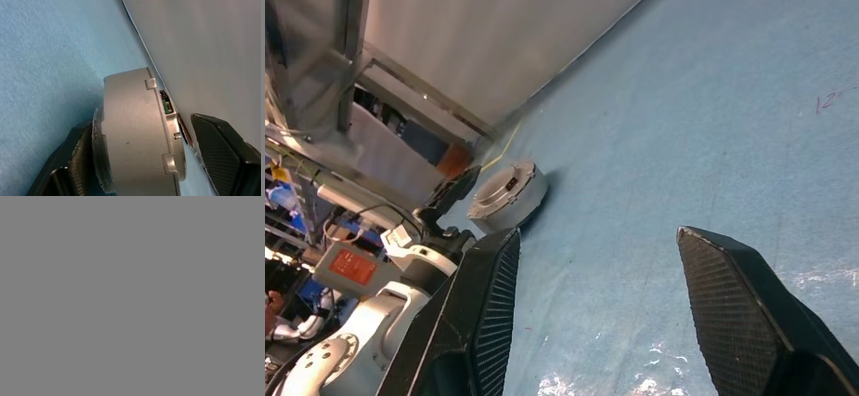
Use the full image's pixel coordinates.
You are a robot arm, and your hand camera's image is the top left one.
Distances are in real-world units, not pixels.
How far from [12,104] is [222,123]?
102 mm

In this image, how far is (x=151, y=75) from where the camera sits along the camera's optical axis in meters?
0.095

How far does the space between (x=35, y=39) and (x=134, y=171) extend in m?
0.103

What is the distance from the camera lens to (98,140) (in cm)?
7.8

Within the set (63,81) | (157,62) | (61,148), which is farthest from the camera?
(157,62)

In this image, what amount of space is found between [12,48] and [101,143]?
0.073 metres

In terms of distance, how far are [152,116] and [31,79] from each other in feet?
0.233

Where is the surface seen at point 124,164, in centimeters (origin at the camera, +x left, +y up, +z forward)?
(0.3, -2.8, 7.1)

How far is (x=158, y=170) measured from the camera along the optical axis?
0.232 ft

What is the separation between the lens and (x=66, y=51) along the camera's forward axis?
130mm

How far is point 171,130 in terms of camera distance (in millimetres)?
81

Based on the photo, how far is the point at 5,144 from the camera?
0.069 m

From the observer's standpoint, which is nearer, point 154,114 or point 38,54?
point 154,114

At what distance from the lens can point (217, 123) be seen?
79 mm

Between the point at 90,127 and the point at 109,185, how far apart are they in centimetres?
3.0

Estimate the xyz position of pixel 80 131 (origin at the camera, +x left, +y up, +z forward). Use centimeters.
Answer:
(2.5, -1.5, 7.8)

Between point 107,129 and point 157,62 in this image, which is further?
point 157,62

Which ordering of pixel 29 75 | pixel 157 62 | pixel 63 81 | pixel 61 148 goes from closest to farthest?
1. pixel 61 148
2. pixel 29 75
3. pixel 63 81
4. pixel 157 62

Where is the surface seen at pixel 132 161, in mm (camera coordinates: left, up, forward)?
(0, -27, 71)

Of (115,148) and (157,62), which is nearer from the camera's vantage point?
(115,148)

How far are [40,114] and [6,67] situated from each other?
1.16 inches

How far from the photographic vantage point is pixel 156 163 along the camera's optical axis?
7.1cm

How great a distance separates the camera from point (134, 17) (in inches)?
19.32
